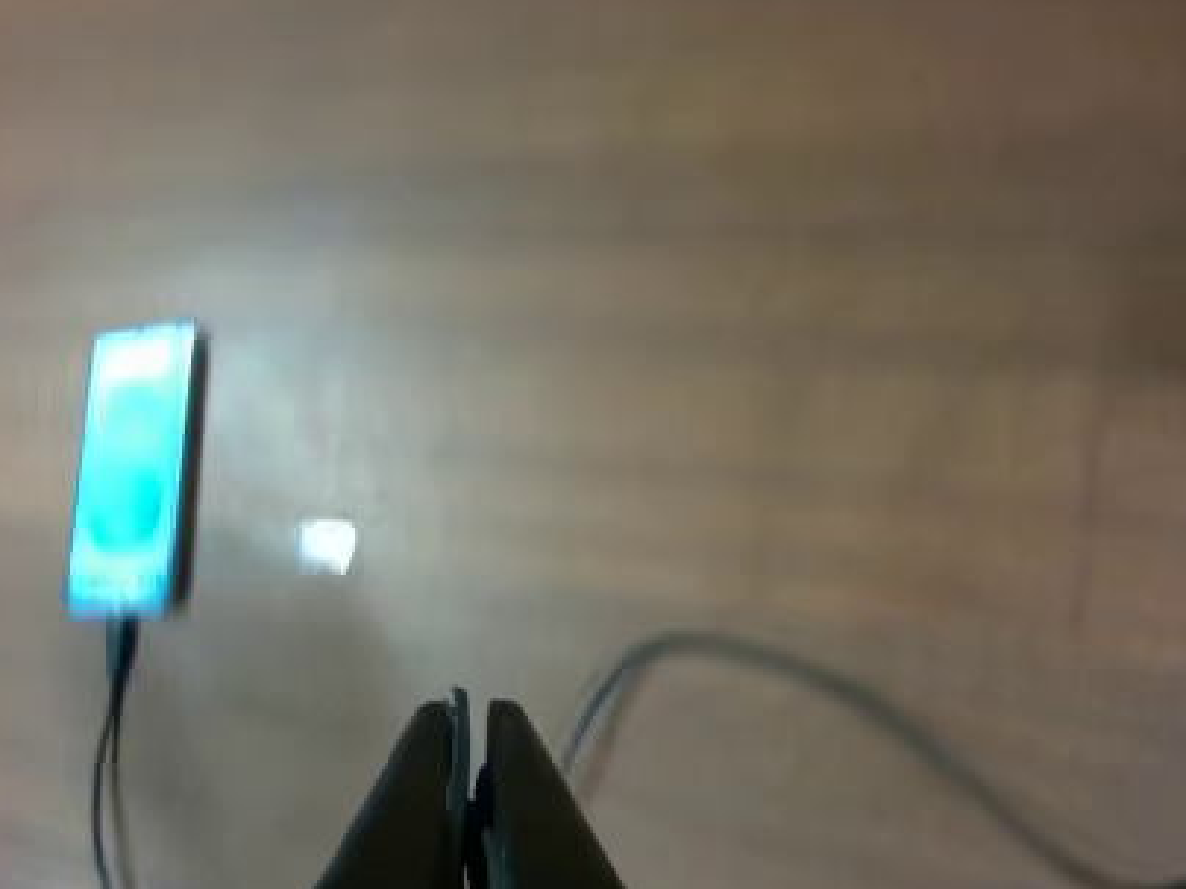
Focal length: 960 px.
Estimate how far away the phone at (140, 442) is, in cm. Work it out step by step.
Actual size: about 15.2 cm
Opposite edges: (124, 618), (151, 326)
Size in the image = sqrt((151 - 124)^2 + (618 - 326)^2) = 293 px
Distance from the camera = focal length * actual size / size in the image = 960 * 15.2 / 293 = 49.8 cm
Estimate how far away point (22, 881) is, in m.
0.458
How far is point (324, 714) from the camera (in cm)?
42.1
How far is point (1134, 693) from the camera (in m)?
0.314
